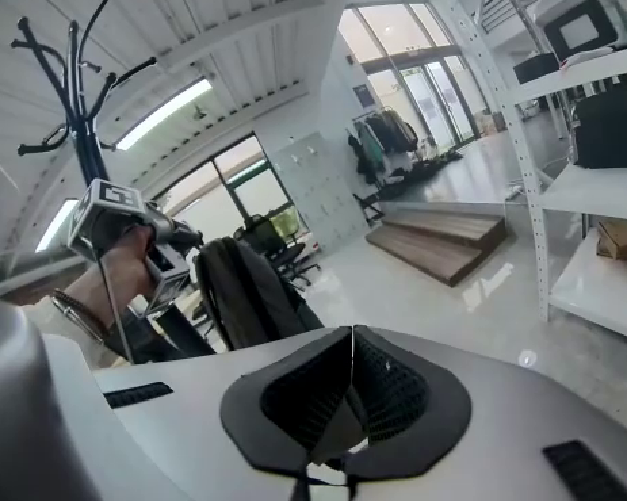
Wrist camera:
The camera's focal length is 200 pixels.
Which is nearer to us in this shot, the surface at 452,325 or the surface at 298,251?
the surface at 452,325
Estimate how far from the lens the surface at 439,64 is. I need it in meters.
3.13 m
nearer the camera? the surface at 458,127 or the surface at 362,299
the surface at 362,299
What is the depth value of the surface at 405,195 (meters)?
2.84 m
Tell me the distance between the surface at 452,325 and the surface at 362,299. I need it in meters.
0.87 m
Less than 4.4 m from the camera: is that where the surface at 310,142 is?
yes
Could you work out the distance between the surface at 405,195 and the surface at 310,142 (meters)?
1.70 m
